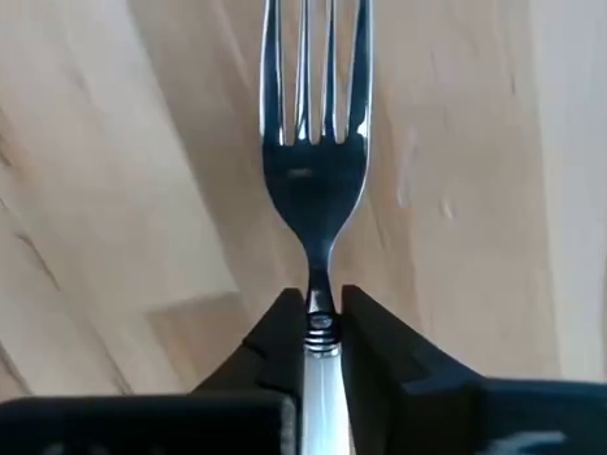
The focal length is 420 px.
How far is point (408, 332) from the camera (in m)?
0.079
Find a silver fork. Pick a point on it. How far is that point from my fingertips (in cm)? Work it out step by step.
Where the fingertips would meet: pixel (320, 307), depth ~ 10.9 cm
Silver fork: pixel (313, 170), depth ~ 10.1 cm
Forward = object depth - fingertip depth = 10.1 - 10.9 = -0.8 cm
Right of the fingertips ~ -0.2 cm
Down from the fingertips ~ -3.4 cm
Straight-line distance = sqrt(forward**2 + right**2 + down**2) = sqrt((-0.8)**2 + (-0.2)**2 + (-3.4)**2) = 3.5 cm
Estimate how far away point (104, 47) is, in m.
0.104
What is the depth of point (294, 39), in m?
0.098
